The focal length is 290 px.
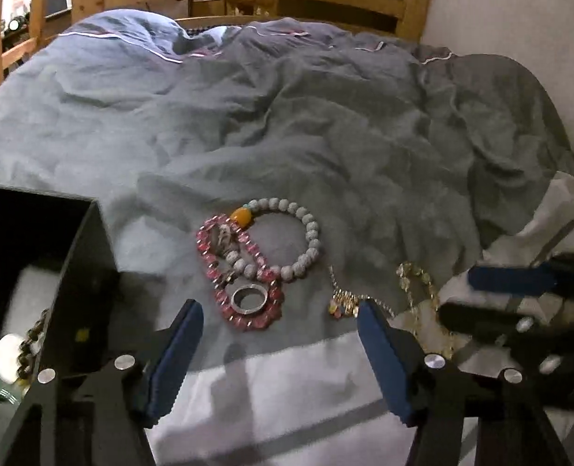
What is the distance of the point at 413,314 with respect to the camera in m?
0.170

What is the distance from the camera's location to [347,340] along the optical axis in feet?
0.511

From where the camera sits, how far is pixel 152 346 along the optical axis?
0.078m

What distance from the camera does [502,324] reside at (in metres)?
0.100

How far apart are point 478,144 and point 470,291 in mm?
187

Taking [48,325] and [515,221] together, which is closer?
[48,325]

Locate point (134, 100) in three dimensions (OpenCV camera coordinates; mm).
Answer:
(-158, -138, 247)

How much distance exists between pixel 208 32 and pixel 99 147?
410 millimetres

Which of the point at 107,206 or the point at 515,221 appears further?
the point at 515,221

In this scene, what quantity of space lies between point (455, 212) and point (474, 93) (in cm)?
27.1

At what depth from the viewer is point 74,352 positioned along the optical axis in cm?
9.1

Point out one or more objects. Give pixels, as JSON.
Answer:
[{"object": "pink bracelet", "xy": [239, 279]}, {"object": "white bead bracelet", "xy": [290, 237]}]

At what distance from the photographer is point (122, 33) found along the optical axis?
0.351 m

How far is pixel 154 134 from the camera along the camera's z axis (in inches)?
9.59

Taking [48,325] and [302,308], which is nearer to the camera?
[48,325]

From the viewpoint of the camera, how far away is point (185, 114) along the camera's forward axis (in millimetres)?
257

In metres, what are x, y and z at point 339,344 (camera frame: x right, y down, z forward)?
(0.030, 0.063, 0.153)

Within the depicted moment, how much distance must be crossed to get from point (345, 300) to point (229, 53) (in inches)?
14.33
